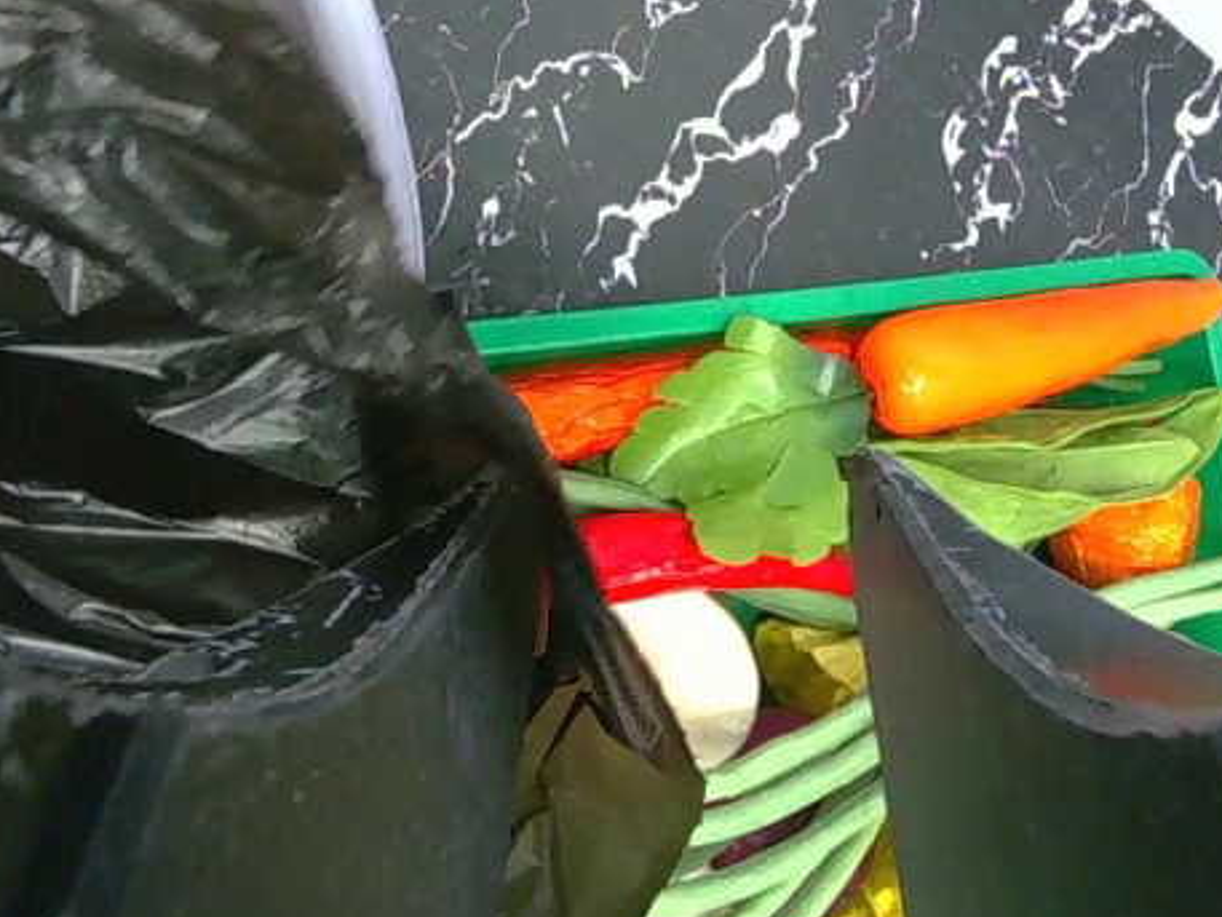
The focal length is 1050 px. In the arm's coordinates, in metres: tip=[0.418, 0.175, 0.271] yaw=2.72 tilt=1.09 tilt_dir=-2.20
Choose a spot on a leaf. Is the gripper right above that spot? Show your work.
Leaf: pixel (1033, 471)
Where the gripper would land: (456, 512)
Error right in the image ~ 0.204 m
Error up in the image ~ 0.015 m
Image right, in the arm's axes = (cos(yaw), sin(yaw)) = (cos(2.72), sin(2.72)) = (-0.912, 0.409)
Image up, in the arm's axes = (-sin(yaw), cos(yaw)) = (-0.409, -0.912)
Move = error right * image right + error up * image up = 0.204 * (-0.912, 0.409) + 0.015 * (-0.409, -0.912) = (-0.192, 0.070) m
New position = tip + move = (0.418, 0.175) + (-0.192, 0.070) = (0.226, 0.245) m
Distance to move = sqrt((-0.192)**2 + 0.070**2) = 0.204 m
Lined up (within 0.02 m)? 0.204 >= 0.02, so no
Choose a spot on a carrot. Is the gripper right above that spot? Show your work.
Carrot: pixel (950, 364)
Where the gripper would land: (456, 512)
Error right in the image ~ 0.161 m
Error up in the image ~ 0.051 m
Image right, in the arm's axes = (cos(yaw), sin(yaw)) = (cos(2.72), sin(2.72)) = (-0.912, 0.409)
Image up, in the arm's axes = (-sin(yaw), cos(yaw)) = (-0.409, -0.912)
Move = error right * image right + error up * image up = 0.161 * (-0.912, 0.409) + 0.051 * (-0.409, -0.912) = (-0.168, 0.019) m
New position = tip + move = (0.418, 0.175) + (-0.168, 0.019) = (0.250, 0.194) m
Distance to move = sqrt((-0.168)**2 + 0.019**2) = 0.169 m
Lined up (within 0.02 m)? 0.169 >= 0.02, so no
